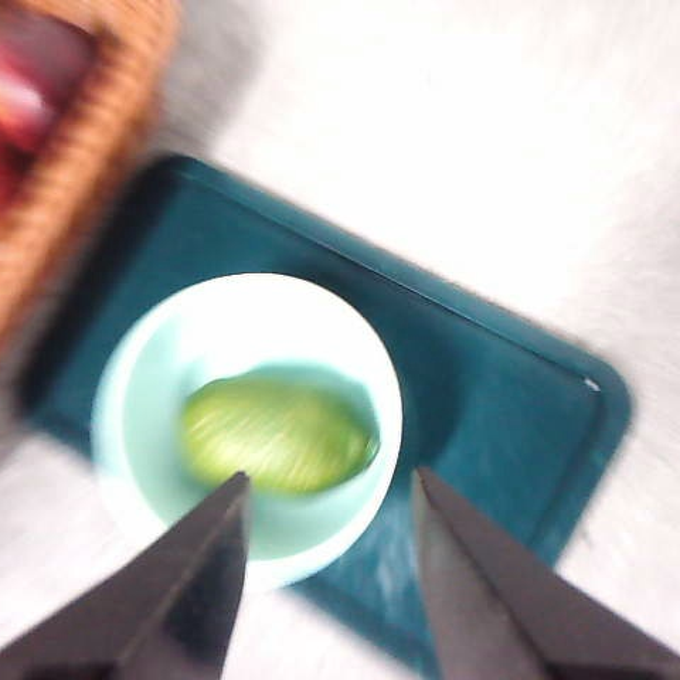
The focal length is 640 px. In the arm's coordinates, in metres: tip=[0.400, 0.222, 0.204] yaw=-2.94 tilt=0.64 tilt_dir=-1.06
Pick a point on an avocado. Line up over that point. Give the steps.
Avocado: at (276, 437)
Going straight down, the gripper lands at: (411, 491)
Error right in the image ≈ -0.048 m
Error up in the image ≈ 0.020 m
Image right, in the arm's axes = (cos(yaw), sin(yaw)) = (cos(-2.94), sin(-2.94)) = (-0.980, -0.200)
Image up, in the arm's axes = (-sin(yaw), cos(yaw)) = (0.200, -0.980)
Move = error right × image right + error up × image up = -0.048 × (-0.980, -0.200) + 0.020 × (0.200, -0.980) = (0.051, -0.010) m
Target = tip + move = (0.400, 0.222) + (0.051, -0.010) = (0.451, 0.212) m
Distance to move = √(0.051² + (-0.010)²) = 0.052 m
Lined up before moving (within 0.02 m)? 0.052 ≥ 0.02, so no
